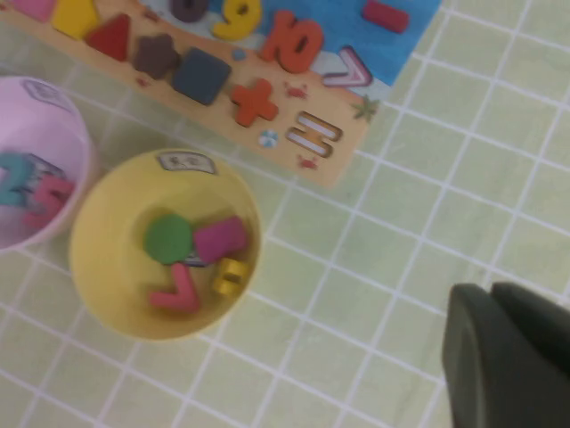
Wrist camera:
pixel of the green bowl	Not in view.
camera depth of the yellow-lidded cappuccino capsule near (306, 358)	Yellow-lidded cappuccino capsule not found.
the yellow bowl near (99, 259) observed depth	36.0 cm.
